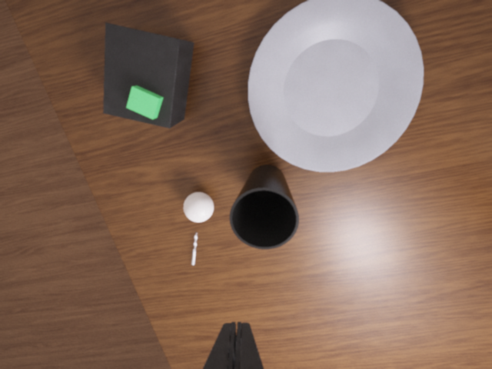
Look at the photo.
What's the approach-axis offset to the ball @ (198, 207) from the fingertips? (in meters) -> 0.257 meters
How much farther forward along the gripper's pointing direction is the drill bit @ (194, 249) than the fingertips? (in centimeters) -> 31.0 centimeters
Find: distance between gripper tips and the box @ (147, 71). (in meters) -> 0.284 meters
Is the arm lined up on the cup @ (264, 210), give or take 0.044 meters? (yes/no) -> yes
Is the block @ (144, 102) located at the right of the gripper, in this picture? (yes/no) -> no
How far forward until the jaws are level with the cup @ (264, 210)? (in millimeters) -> 255 millimeters
